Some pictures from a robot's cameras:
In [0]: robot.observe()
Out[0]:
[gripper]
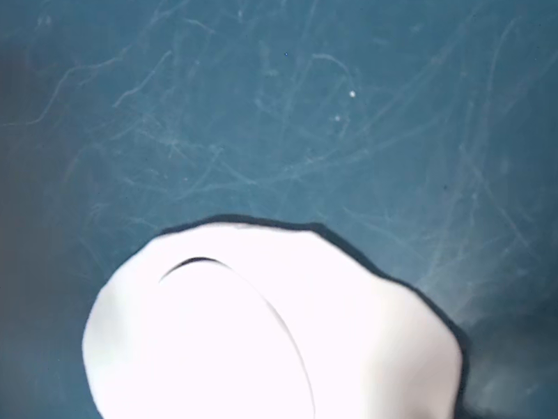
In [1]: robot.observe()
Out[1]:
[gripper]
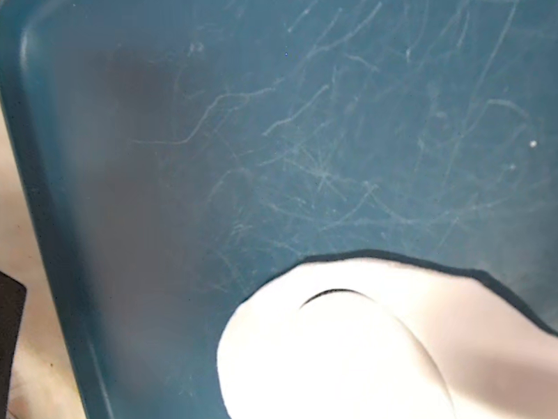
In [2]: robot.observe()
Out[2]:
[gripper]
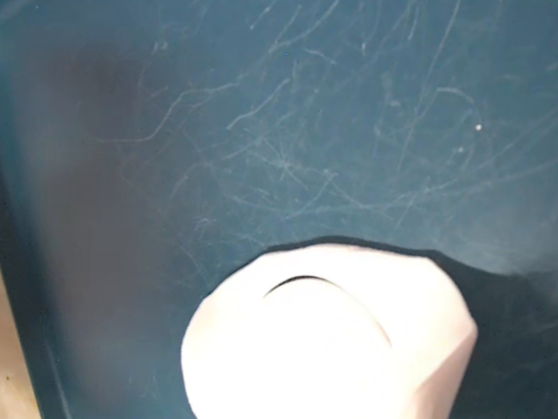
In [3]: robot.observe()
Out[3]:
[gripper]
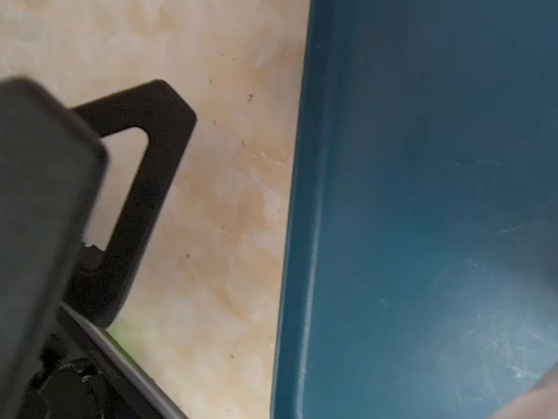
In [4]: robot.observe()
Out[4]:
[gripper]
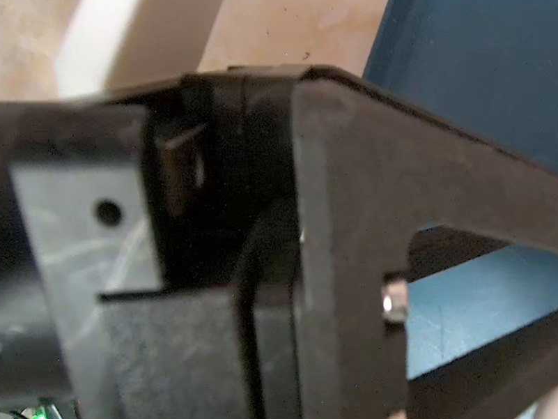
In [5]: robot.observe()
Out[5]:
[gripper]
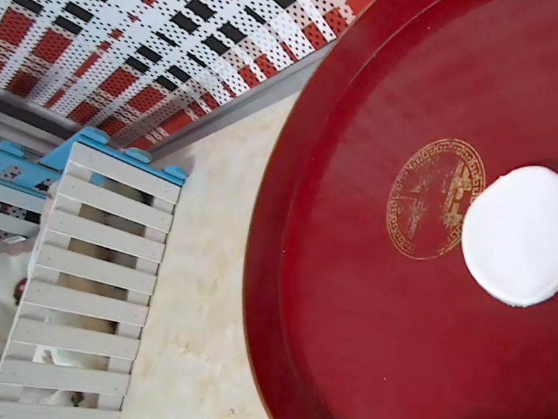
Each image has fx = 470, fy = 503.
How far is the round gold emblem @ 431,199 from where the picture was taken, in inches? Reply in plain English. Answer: 10.4 inches, roughly.
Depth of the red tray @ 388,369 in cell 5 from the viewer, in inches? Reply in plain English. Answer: It's 9.7 inches away.
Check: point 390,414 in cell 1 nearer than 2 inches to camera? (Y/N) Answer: N
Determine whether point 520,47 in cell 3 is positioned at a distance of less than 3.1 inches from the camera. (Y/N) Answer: N
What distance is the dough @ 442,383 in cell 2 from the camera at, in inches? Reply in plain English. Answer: Around 3.9 inches.
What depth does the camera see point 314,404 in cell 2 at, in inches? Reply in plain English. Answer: The camera is 5.7 inches from point 314,404 in cell 2.
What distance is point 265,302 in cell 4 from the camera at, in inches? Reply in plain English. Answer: Somewhere near 2.7 inches.
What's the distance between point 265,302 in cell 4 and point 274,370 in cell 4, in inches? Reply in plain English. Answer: Approximately 0.4 inches.
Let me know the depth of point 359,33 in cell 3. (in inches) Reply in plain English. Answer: Estimated at 7.6 inches.
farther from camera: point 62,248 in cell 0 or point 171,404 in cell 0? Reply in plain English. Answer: Point 62,248 in cell 0 is further away.
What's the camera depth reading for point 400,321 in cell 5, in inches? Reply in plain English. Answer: Its depth is about 9.9 inches.
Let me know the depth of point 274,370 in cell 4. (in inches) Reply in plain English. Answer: About 2.7 inches from the camera.
